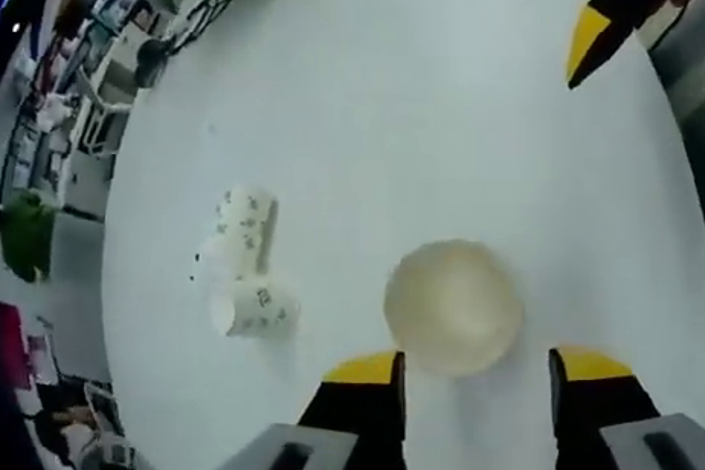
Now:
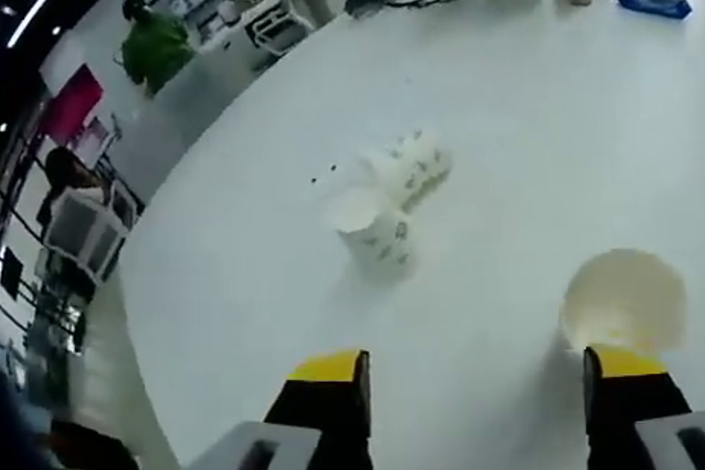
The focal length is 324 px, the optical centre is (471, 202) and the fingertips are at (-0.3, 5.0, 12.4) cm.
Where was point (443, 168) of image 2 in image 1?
[267, 209]
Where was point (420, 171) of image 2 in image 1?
[250, 228]
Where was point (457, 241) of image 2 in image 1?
[315, 270]
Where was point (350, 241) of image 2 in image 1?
[233, 336]
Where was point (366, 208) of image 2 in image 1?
[223, 302]
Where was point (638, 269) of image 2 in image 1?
[453, 256]
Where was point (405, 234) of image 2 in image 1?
[269, 298]
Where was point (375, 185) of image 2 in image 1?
[220, 274]
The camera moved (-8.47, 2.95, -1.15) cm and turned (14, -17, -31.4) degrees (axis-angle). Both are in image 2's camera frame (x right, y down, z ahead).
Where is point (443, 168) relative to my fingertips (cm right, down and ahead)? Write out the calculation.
Same point in image 1: (267, 209)
Lens distortion: too large to triangulate
Estimated depth ≈ 35.9 cm
Right of the camera = (x − centre x) × depth / focal length = (443 − 471) × 35.9 / 324 = -3.1 cm
Down from the camera = (y − centre y) × depth / focal length = (168 − 202) × 35.9 / 324 = -3.8 cm
Offset = (right, down, depth) − fingertips = (-3.1, -3.8, 35.9) − (-0.3, 5.0, 12.4) = (-2.8, -8.8, 23.5) cm
Between the fingers? no
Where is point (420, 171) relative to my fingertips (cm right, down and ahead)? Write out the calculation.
Same point in image 1: (250, 228)
Lens distortion: too large to triangulate
Estimated depth ≈ 33.2 cm
Right of the camera = (x − centre x) × depth / focal length = (420 − 471) × 33.2 / 324 = -5.2 cm
Down from the camera = (y − centre y) × depth / focal length = (171 − 202) × 33.2 / 324 = -3.2 cm
Offset = (right, down, depth) − fingertips = (-5.2, -3.2, 33.2) − (-0.3, 5.0, 12.4) = (-4.9, -8.2, 20.8) cm
Between the fingers? no
